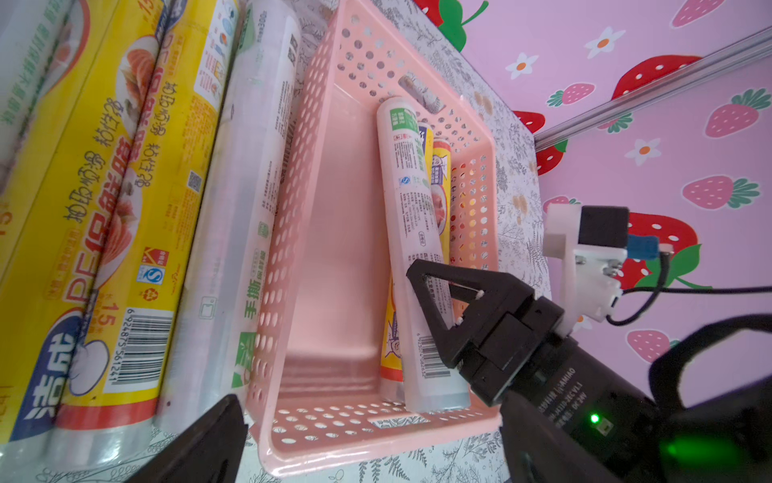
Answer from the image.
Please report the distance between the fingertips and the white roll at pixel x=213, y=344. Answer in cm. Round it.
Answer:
12 cm
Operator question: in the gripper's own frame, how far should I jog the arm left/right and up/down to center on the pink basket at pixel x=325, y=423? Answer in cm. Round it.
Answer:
Left 4 cm, then down 10 cm
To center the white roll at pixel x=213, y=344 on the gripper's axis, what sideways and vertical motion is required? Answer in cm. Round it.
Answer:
Left 10 cm, then down 3 cm
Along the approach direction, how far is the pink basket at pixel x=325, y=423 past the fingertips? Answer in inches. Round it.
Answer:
2 in
